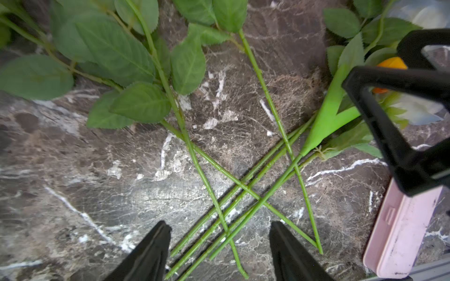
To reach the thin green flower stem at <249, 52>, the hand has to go right.
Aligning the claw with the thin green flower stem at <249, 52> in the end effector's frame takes 3.4 cm to the right and 9.1 cm up.
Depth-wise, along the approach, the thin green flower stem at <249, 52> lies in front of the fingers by 14.2 cm.
